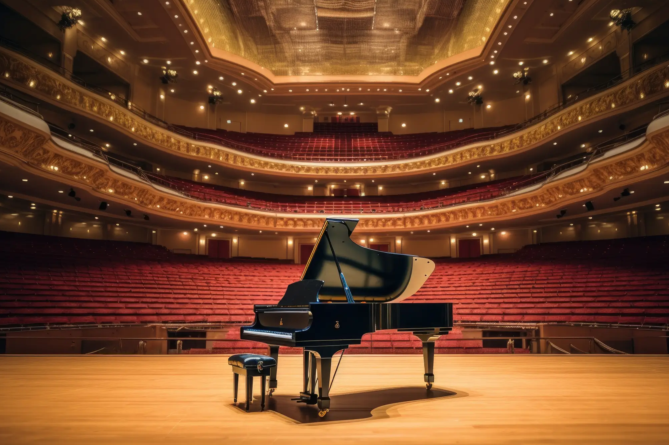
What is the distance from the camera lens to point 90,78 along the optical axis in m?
14.7

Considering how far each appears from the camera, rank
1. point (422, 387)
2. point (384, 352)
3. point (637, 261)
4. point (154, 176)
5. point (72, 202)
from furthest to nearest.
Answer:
point (154, 176) > point (72, 202) > point (637, 261) > point (384, 352) > point (422, 387)

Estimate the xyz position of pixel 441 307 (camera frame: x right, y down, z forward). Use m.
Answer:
(0.84, 0.67, 3.33)

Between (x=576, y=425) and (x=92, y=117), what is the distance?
13738 millimetres

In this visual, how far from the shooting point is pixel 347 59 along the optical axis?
705 inches

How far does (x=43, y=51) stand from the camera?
1249cm

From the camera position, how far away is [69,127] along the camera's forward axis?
43.0ft

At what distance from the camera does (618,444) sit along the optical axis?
197cm

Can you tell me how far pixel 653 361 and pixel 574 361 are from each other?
913 mm

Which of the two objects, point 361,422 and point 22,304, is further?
point 22,304

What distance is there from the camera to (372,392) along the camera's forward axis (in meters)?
3.31

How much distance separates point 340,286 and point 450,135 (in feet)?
54.2

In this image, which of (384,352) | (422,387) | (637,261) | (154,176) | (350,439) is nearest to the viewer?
(350,439)

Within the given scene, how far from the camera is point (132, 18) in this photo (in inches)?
516

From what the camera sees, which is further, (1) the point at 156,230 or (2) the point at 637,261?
(1) the point at 156,230

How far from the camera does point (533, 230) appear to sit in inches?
590

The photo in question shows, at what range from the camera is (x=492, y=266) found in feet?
41.9

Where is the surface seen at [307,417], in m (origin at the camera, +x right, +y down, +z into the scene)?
(-0.16, 1.17, 2.55)

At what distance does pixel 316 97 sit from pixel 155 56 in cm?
666

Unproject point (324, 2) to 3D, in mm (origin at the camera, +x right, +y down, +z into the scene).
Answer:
(-340, -7650, 14982)

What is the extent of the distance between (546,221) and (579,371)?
1102 cm

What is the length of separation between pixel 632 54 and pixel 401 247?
32.0ft
